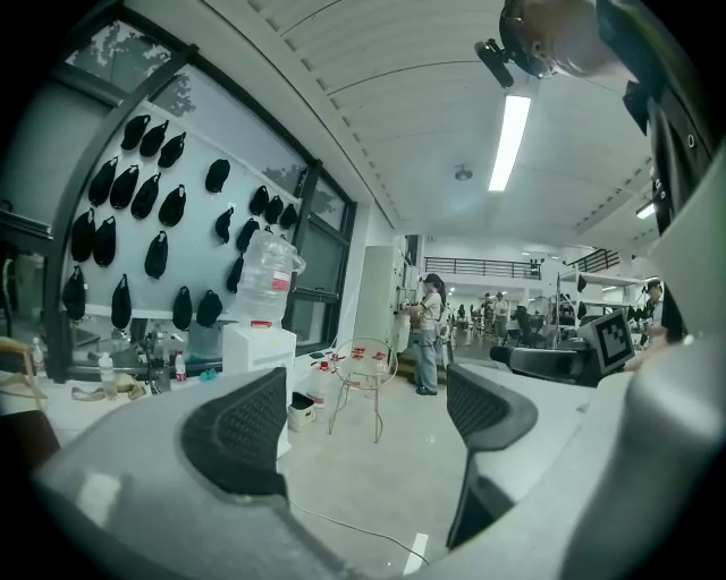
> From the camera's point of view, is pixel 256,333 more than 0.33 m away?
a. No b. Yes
b. Yes
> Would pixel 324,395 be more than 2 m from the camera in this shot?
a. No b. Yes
a. No
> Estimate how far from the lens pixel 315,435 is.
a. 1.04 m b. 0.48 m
a. 1.04 m
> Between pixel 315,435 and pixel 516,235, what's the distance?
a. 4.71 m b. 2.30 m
a. 4.71 m
